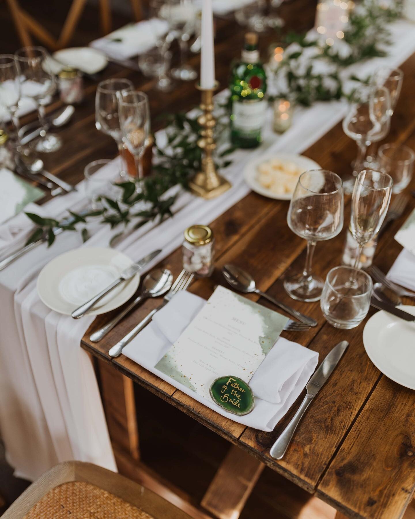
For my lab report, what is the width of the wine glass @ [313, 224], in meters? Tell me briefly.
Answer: Probably around 0.08 metres.
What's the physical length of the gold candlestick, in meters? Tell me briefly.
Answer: Roughly 0.19 metres.
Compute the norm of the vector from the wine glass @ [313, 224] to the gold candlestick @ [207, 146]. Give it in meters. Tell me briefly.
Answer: approx 0.32 metres
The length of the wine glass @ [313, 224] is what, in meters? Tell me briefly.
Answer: 0.19 metres end to end.
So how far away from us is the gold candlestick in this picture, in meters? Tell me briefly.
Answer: Estimated at 1.38 metres.
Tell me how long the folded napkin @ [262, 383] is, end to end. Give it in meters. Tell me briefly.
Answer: Approximately 0.23 metres.
